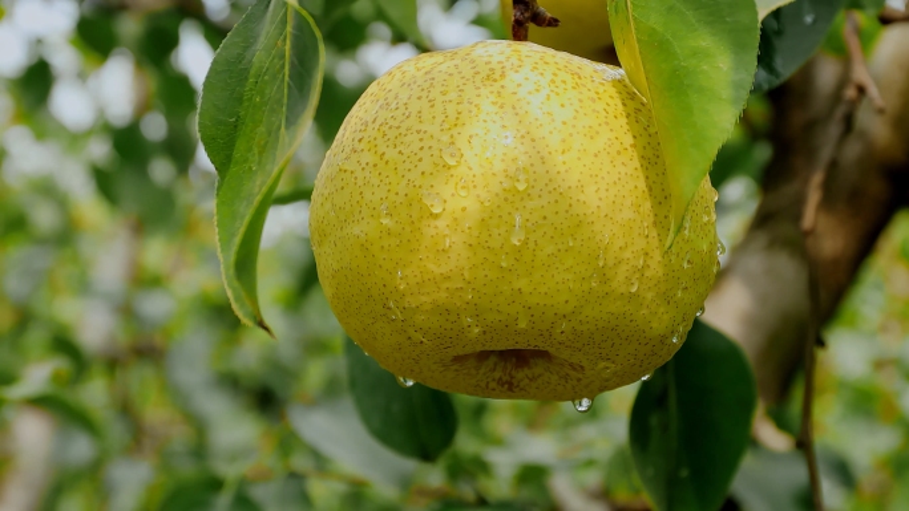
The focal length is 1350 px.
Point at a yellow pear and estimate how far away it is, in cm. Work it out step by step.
Location: (509, 224)
Endpoints: (326, 157), (701, 304)
Span in the image = √((701 − 326)² + (304 − 157)²) = 403 px
True span ≈ 7.8 cm
Depth = focal length × true span / span in the image = 1350 × 7.8 / 403 = 26.1 cm
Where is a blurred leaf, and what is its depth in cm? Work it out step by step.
Location: (348, 442)
Endpoints: (291, 405), (408, 479)
Span in the image = √((408 − 291)² + (479 − 405)²) = 138 px
True span ≈ 4.3 cm
Depth = focal length × true span / span in the image = 1350 × 4.3 / 138 = 42.1 cm
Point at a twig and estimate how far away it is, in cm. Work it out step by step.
Location: (859, 67)
Endpoints: (847, 11), (877, 110)
Span in the image = √((877 − 847)² + (110 − 11)²) = 103 px
True span ≈ 2.8 cm
Depth = focal length × true span / span in the image = 1350 × 2.8 / 103 = 36.7 cm
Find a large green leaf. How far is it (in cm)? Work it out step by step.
Location: (400, 409)
Endpoints: (344, 353), (447, 447)
Span in the image = √((447 − 344)² + (447 − 353)²) = 139 px
True span ≈ 3.7 cm
Depth = focal length × true span / span in the image = 1350 × 3.7 / 139 = 35.9 cm
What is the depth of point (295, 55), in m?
0.269
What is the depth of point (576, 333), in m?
0.262
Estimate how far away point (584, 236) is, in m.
0.255
